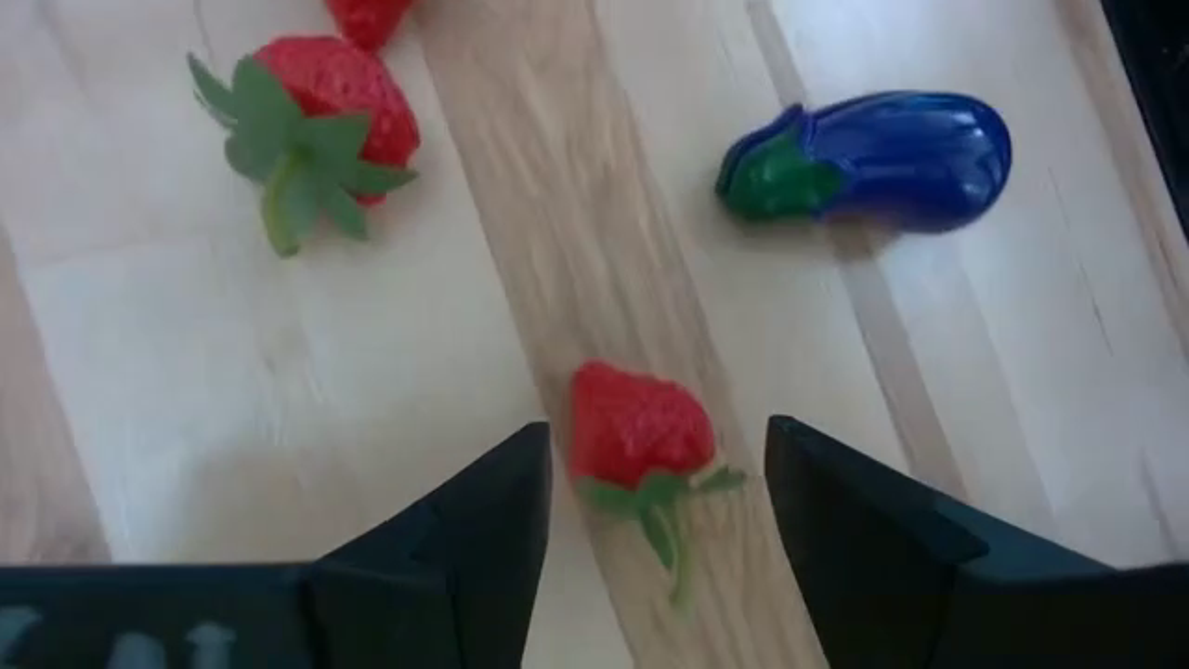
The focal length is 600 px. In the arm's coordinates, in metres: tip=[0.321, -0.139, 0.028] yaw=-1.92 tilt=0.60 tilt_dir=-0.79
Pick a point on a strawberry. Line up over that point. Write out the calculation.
Strawberry: at (641, 448)
Spot straight below the gripper: (645, 446)
Offset right in the picture: about -0.001 m
Offset up in the picture: about -0.001 m
Picture right, in the arm's axes = (cos(yaw), sin(yaw)) = (cos(-1.92), sin(-1.92)) = (-0.342, -0.940)
Picture up, in the arm's axes = (-sin(yaw), cos(yaw)) = (0.940, -0.342)
Move = offset right * picture right + offset up * picture up = -0.001 * (-0.342, -0.940) + (-0.001) * (0.940, -0.342) = (-0.001, 0.001) m
New position = tip + move = (0.321, -0.139) + (-0.001, 0.001) = (0.320, -0.138) m
Distance to move = sqrt((-0.001)^2 + 0.001^2) = 0.001 m
Lined up already (within 0.02 m)? 0.001 < 0.02, so yes
